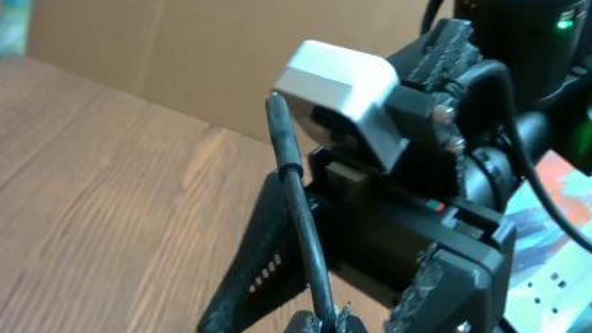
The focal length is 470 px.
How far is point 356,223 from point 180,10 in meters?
0.775

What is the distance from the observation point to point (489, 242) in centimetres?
17.2

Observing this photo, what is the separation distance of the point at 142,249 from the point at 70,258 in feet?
0.277

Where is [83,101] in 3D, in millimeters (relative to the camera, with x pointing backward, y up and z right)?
(-866, 116, -374)

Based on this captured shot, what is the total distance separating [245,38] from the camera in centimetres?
89.7

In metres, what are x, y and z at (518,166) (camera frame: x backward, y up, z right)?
(-0.222, 0.000, 0.109)

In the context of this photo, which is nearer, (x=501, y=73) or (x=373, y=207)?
(x=501, y=73)

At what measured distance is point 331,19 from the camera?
0.877m

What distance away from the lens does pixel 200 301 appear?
1.903 ft

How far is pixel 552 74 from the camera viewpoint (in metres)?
0.202

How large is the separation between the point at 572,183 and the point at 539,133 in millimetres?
983

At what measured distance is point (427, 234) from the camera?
174mm

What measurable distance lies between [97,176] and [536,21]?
2.142 feet

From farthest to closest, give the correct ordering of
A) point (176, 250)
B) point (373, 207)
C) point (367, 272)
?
point (176, 250), point (367, 272), point (373, 207)

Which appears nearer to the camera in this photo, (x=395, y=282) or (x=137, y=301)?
(x=395, y=282)

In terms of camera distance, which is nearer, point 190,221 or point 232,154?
point 190,221

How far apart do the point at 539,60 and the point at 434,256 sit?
99 millimetres

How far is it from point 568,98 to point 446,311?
146 millimetres

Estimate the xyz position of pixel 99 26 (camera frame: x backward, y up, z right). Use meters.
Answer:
(-0.896, 0.256, -0.360)

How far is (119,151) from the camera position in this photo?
0.779 metres

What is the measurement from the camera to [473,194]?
20.3 cm

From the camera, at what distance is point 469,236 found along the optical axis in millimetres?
175

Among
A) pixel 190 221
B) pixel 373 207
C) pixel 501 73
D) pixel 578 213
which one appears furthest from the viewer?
pixel 578 213
